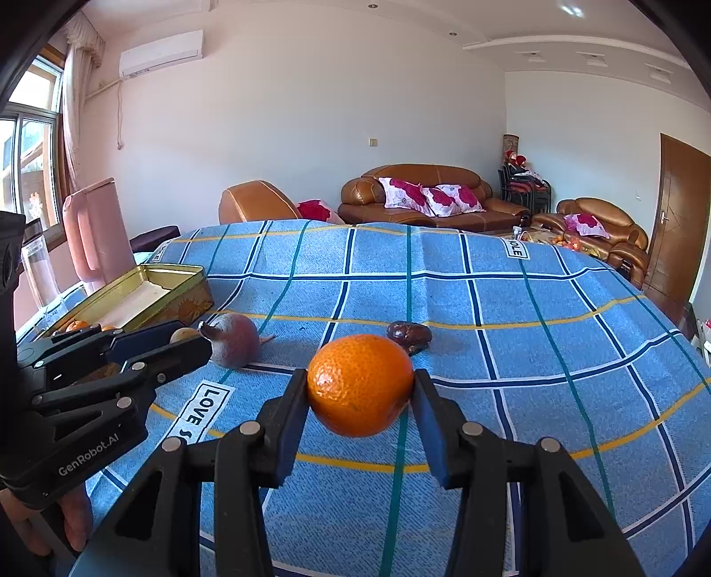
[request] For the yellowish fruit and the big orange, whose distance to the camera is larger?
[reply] The yellowish fruit.
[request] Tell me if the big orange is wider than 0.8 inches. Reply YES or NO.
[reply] YES.
